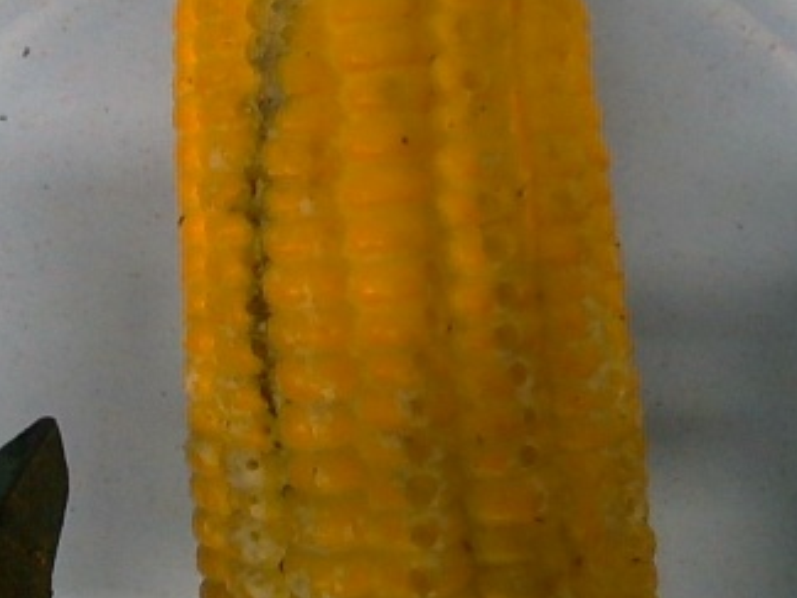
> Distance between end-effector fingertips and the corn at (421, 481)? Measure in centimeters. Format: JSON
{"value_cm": 1.5}
